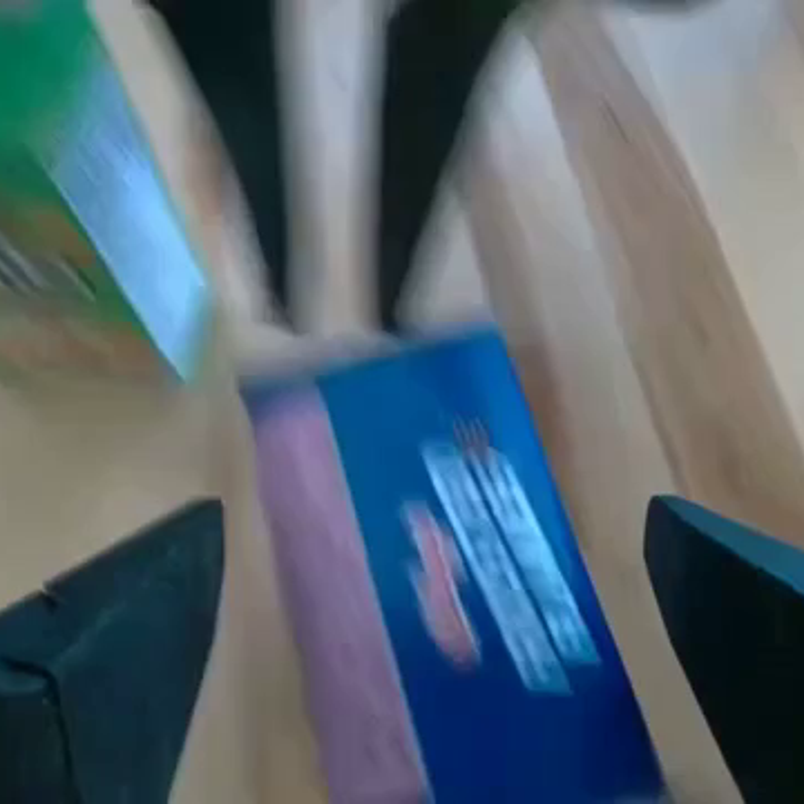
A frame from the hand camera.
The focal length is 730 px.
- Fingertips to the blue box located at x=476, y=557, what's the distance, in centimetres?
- Something like 1 centimetre.
